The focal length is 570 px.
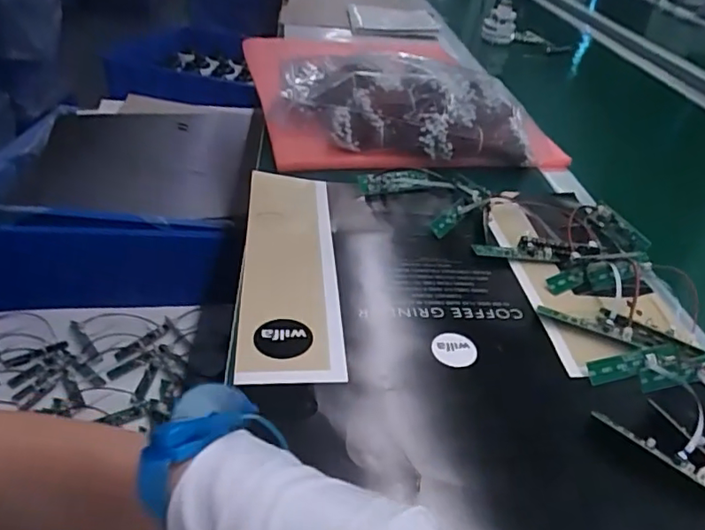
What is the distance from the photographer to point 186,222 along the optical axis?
34.75 inches

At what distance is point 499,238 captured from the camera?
1.914ft

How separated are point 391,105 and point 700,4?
232.9 centimetres

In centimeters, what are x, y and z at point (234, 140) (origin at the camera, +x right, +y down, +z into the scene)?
(-23.4, -24.8, 115.2)

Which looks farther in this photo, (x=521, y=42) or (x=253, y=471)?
(x=521, y=42)

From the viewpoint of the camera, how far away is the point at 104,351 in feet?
2.790

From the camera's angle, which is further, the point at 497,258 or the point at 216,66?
the point at 216,66

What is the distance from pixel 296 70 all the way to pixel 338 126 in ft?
0.295

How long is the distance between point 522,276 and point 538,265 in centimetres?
2.7

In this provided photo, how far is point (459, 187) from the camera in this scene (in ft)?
1.983

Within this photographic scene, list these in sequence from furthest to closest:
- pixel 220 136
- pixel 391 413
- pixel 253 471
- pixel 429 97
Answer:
pixel 220 136
pixel 429 97
pixel 391 413
pixel 253 471

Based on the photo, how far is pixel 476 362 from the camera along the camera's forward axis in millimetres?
412

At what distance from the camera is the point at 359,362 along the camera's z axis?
405 mm

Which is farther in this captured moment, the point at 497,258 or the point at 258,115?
the point at 258,115

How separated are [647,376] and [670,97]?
93.6 centimetres

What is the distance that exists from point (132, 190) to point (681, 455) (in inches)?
42.87

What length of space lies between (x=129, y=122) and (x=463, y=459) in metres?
1.074

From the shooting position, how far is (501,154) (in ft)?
2.270

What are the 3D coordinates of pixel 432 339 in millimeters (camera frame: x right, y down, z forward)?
(61, 56, 425)

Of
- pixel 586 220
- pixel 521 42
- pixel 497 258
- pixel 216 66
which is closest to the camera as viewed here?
pixel 497 258

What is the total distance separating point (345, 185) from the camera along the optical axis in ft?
2.035

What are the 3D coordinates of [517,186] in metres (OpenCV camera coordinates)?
(0.205, -0.097, 0.691)

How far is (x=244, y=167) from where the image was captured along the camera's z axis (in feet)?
3.715
